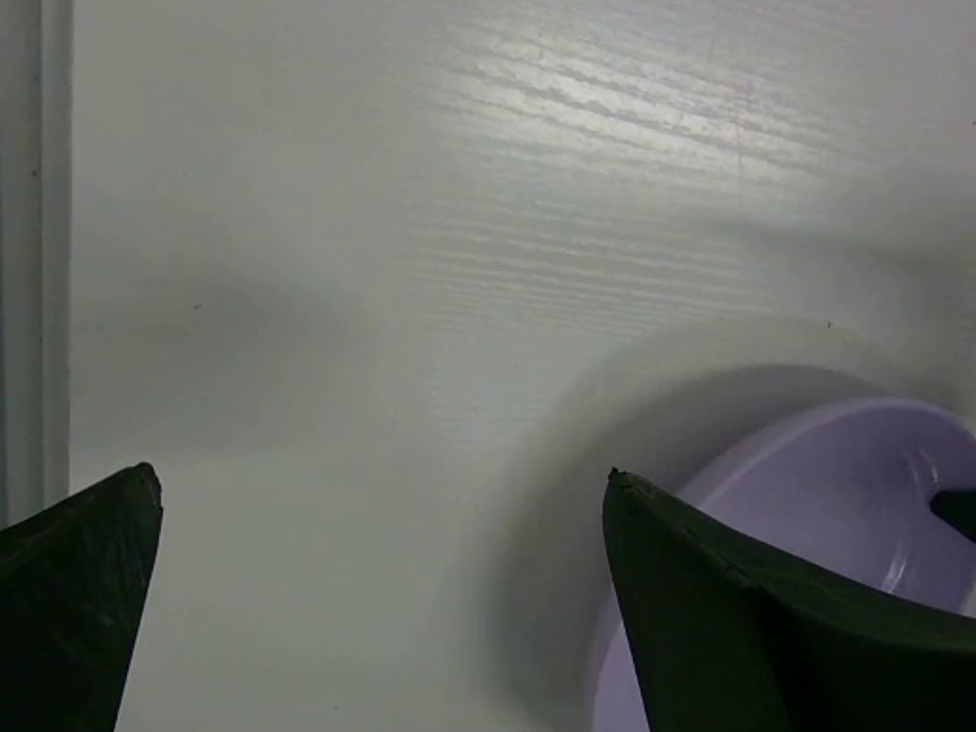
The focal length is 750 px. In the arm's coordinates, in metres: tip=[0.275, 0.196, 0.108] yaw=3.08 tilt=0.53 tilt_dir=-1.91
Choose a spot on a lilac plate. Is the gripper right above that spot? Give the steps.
Lilac plate: pixel (836, 482)
Where the gripper would land: (349, 346)
Gap right in the picture ≈ 0.195 m
Gap up in the picture ≈ -0.069 m
Picture right, in the arm's axes = (cos(yaw), sin(yaw)) = (cos(3.08), sin(3.08)) = (-0.998, 0.062)
Picture up, in the arm's axes = (-sin(yaw), cos(yaw)) = (-0.062, -0.998)
Move = gap right * picture right + gap up * picture up = 0.195 * (-0.998, 0.062) + (-0.069) * (-0.062, -0.998) = (-0.190, 0.081) m
Target = tip + move = (0.275, 0.196) + (-0.190, 0.081) = (0.085, 0.277) m
Length of the move = sqrt((-0.190)^2 + 0.081^2) = 0.207 m
Lined up (within 0.02 m)? 0.207 >= 0.02, so no
